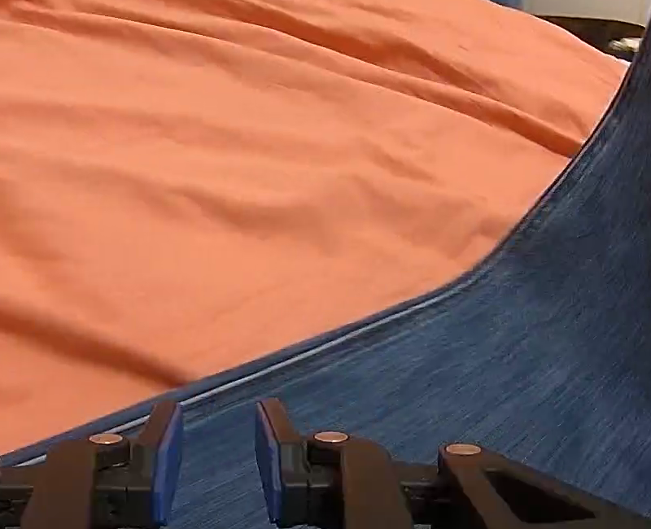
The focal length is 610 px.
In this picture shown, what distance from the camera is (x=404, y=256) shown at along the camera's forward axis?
0.341 metres

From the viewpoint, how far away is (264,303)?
0.291 meters

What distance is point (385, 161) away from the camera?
40.0 cm

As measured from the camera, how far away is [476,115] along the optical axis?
0.480m

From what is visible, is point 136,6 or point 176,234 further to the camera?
point 136,6

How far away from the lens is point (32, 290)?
260 mm

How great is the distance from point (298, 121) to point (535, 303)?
20.6 cm

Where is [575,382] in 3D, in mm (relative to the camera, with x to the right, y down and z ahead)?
(128, 58, 285)

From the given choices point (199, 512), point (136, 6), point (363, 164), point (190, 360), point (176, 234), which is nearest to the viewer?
point (199, 512)

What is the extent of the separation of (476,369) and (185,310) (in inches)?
5.57

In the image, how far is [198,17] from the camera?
526 mm

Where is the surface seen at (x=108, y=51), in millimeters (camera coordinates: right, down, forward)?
(-179, -182, 468)

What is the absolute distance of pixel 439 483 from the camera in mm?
95

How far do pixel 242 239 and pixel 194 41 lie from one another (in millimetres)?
248

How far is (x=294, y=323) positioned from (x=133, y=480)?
19.3 centimetres

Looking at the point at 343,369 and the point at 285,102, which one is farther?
the point at 285,102

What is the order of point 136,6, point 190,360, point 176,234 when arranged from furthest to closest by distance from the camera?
point 136,6
point 176,234
point 190,360

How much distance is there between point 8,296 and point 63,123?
163mm

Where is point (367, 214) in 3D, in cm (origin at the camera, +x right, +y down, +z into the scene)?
(2.5, -2.9, 35.7)

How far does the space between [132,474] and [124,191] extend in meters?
0.257

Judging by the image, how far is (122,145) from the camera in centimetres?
35.9

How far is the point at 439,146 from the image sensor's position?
1.374 ft

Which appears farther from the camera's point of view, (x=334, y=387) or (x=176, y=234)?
(x=176, y=234)
